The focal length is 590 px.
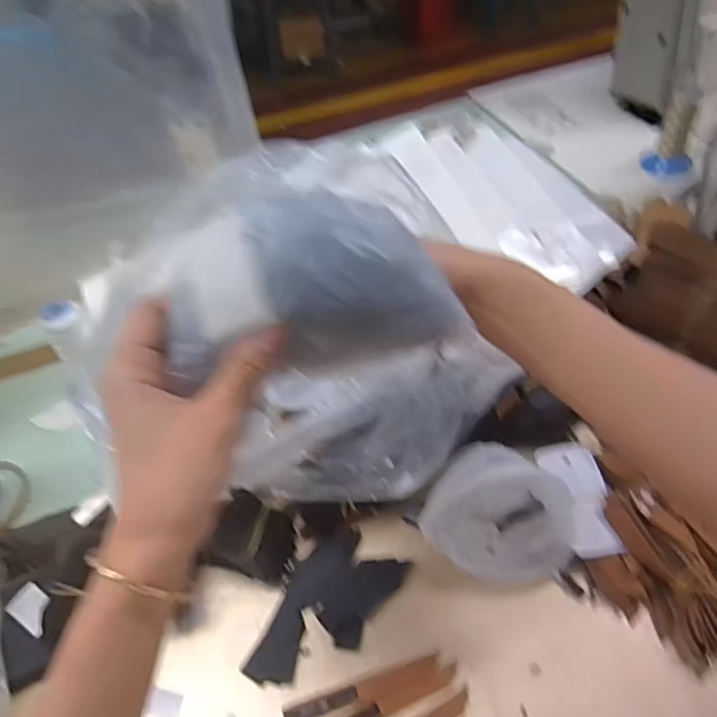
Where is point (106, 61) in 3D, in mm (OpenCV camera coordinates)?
(-256, -301, 595)

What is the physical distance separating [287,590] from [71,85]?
0.54 metres

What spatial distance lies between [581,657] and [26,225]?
0.70 meters

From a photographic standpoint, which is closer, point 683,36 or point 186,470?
point 186,470

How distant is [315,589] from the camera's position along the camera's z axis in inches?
19.80

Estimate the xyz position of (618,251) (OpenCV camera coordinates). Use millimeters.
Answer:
(262, -108, 591)

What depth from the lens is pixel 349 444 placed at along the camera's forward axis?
0.52 m

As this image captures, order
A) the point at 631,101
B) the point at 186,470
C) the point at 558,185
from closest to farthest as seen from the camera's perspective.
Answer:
the point at 186,470
the point at 558,185
the point at 631,101

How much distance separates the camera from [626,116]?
926 millimetres

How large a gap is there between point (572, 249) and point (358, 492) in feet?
1.11

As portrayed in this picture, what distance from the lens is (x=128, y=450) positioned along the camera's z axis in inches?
10.33

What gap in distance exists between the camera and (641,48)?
881mm

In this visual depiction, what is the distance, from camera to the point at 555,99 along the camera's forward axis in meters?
0.98

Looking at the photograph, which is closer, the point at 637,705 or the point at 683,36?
the point at 637,705

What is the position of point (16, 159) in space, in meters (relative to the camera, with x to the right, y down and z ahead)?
(-0.358, -0.208, 0.614)

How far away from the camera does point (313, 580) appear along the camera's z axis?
0.51 meters

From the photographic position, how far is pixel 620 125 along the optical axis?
2.998 feet

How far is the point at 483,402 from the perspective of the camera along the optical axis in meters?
0.54

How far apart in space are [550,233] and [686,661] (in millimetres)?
409

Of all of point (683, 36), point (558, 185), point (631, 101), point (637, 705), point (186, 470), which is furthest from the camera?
point (631, 101)

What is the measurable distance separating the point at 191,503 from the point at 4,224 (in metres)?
0.55

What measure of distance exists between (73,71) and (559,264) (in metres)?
0.53

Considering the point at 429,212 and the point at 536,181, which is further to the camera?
the point at 536,181
